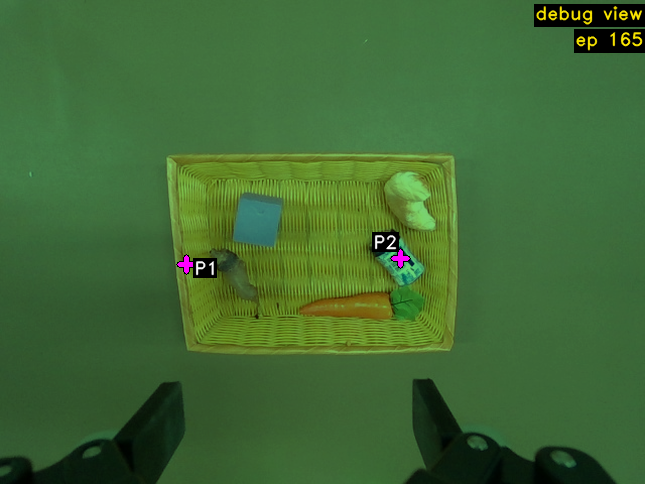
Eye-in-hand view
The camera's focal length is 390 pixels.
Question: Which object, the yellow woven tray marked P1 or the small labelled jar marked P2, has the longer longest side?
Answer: bigger is the yellow woven tray

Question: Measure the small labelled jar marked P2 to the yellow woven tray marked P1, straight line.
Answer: It comes to 30.5 centimeters.

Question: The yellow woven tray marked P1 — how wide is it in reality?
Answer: Maybe 28.2 centimeters.

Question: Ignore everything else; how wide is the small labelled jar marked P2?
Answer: Best guess: 4.2 centimeters.

